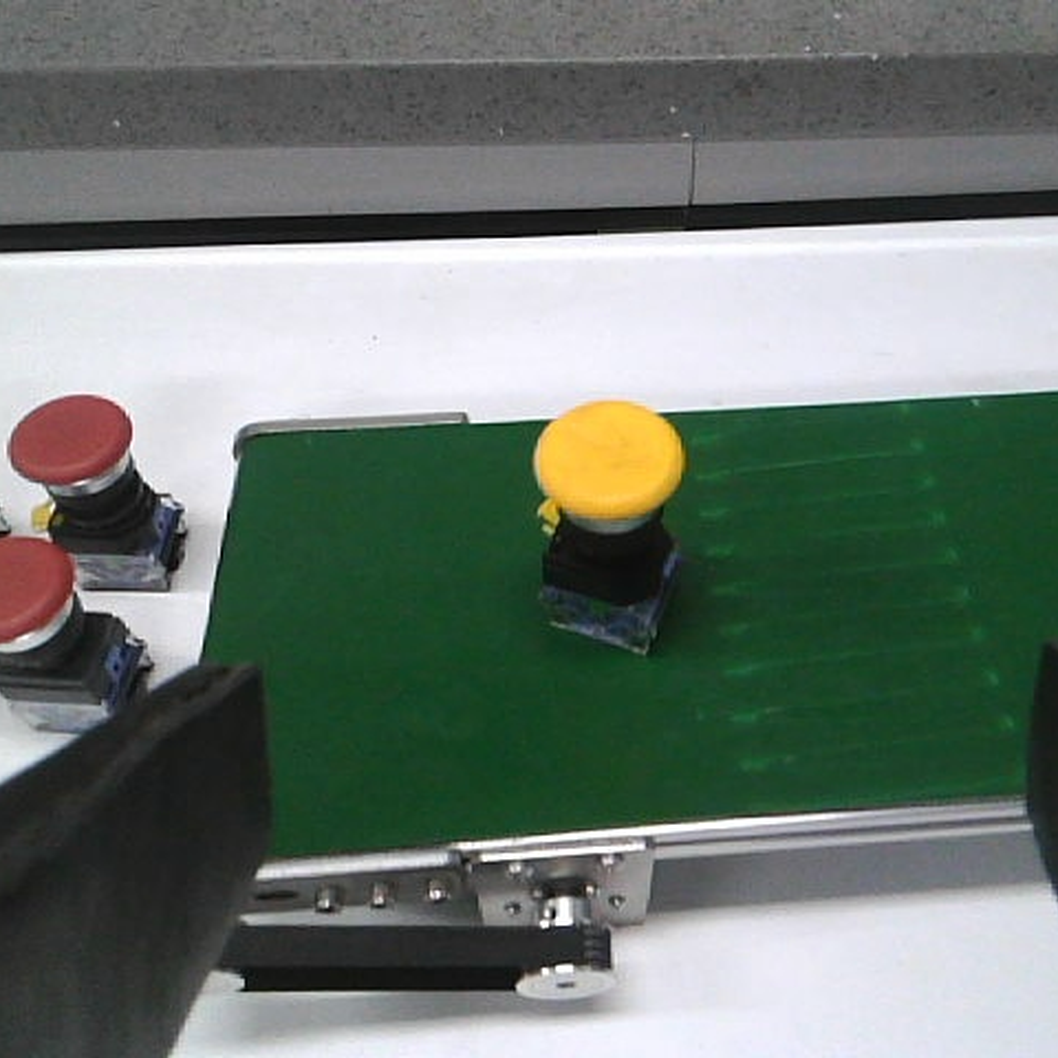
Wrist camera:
Q1. For someone opposite the camera, to bring the yellow button at 609,457 closer to the red button at 12,585, should I say move it to your right or left?
A1. right

Q2. Spin the picture half a turn in its own plane. Which side of the yellow button at 609,457 is the red button at 12,585 on then, right or left?
A2. right

